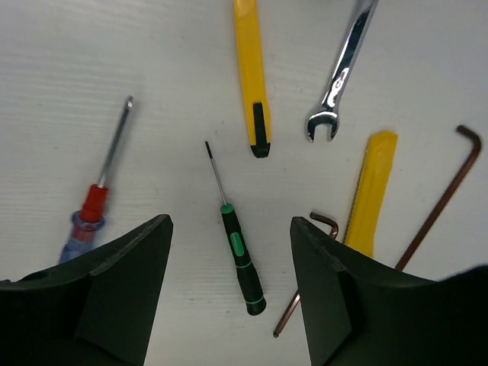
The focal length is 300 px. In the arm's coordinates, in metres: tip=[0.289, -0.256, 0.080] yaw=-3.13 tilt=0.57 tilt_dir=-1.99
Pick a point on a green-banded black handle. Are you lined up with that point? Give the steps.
Green-banded black handle: at (248, 277)
Spot straight below the gripper: (208, 178)
Offset right in the image ≈ 0.026 m
Offset up in the image ≈ -0.078 m
Image right, in the arm's axes = (cos(yaw), sin(yaw)) = (cos(-3.13), sin(-3.13)) = (-1.000, -0.012)
Image up, in the arm's axes = (-sin(yaw), cos(yaw)) = (0.012, -1.000)
Move = offset right × image right + offset up × image up = 0.026 × (-1.000, -0.012) + (-0.078) × (0.012, -1.000) = (-0.027, 0.078) m
Goal = tip + move = (0.289, -0.256) + (-0.027, 0.078) = (0.262, -0.178) m
Distance to move = √((-0.027)² + 0.078²) = 0.083 m
Lined up (within 0.02 m)? 0.083 ≥ 0.02, so no
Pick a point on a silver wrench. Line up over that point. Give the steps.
Silver wrench: at (325, 113)
Spot straight below the gripper: (208, 178)
Offset right in the image ≈ 0.083 m
Offset up in the image ≈ 0.043 m
Image right, in the arm's axes = (cos(yaw), sin(yaw)) = (cos(-3.13), sin(-3.13)) = (-1.000, -0.012)
Image up, in the arm's axes = (-sin(yaw), cos(yaw)) = (0.012, -1.000)
Move = offset right × image right + offset up × image up = 0.083 × (-1.000, -0.012) + 0.043 × (0.012, -1.000) = (-0.082, -0.044) m
Goal = tip + move = (0.289, -0.256) + (-0.082, -0.044) = (0.207, -0.300) m
Distance to move = √((-0.082)² + (-0.044)²) = 0.093 m
Already lined up (within 0.02 m)? 0.093 ≥ 0.02, so no
